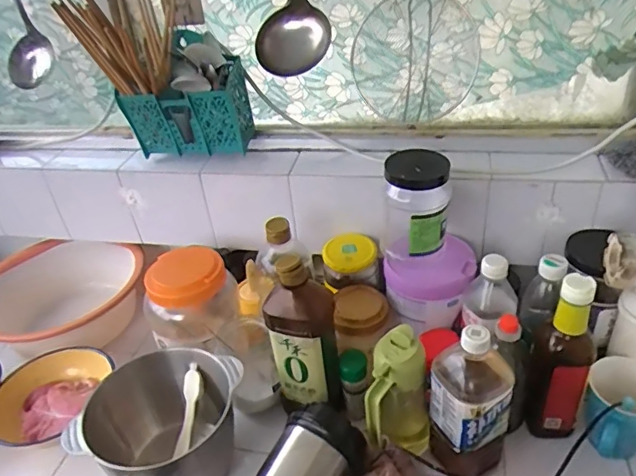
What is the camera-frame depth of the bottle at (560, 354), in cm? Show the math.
Edge pixels: (582, 274), (541, 438)
Actual size across the view ≈ 20.9 cm
Apparent size = sqrt((582 - 541)^2 + (438 - 274)^2) = 169 px
Focal length ≈ 520 px
Distance from the camera = focal length * actual size / apparent size = 520 * 20.9 / 169 = 64.3 cm
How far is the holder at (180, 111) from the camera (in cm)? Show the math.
Edge pixels: (115, 96), (248, 96)
Actual size across the view ≈ 21.0 cm
Apparent size = 248 - 115 = 133 px
Distance from the camera = focal length * actual size / apparent size = 520 * 21.0 / 133 = 82.1 cm
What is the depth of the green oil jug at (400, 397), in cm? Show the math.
Edge pixels: (405, 323), (412, 452)
Actual size across the view ≈ 16.2 cm
Apparent size = sqrt((412 - 405)^2 + (452 - 323)^2) = 129 px
Distance from the camera = focal length * actual size / apparent size = 520 * 16.2 / 129 = 65.3 cm
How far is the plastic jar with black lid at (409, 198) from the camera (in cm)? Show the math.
Edge pixels: (413, 148), (408, 252)
Actual size across the view ≈ 14.5 cm
Apparent size = sqrt((413 - 408)^2 + (252 - 148)^2) = 104 px
Distance from the camera = focal length * actual size / apparent size = 520 * 14.5 / 104 = 72.5 cm
